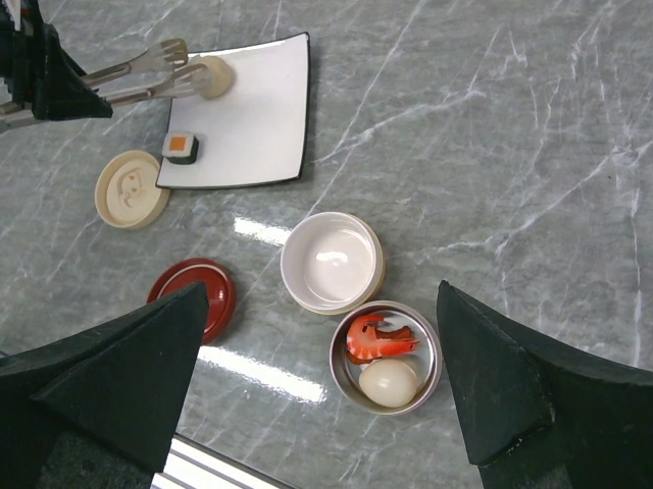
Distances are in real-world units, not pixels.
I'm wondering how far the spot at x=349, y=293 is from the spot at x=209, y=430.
24.6 centimeters
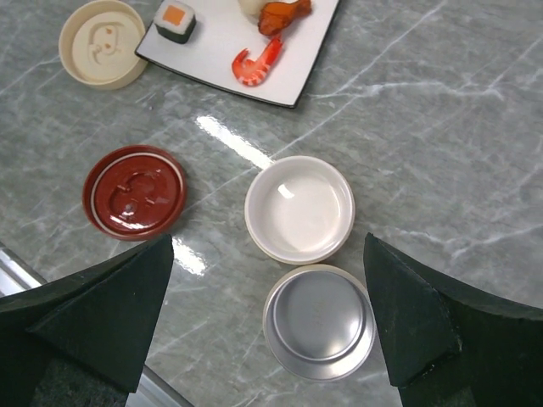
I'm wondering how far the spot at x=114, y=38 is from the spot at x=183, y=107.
13.5 centimeters
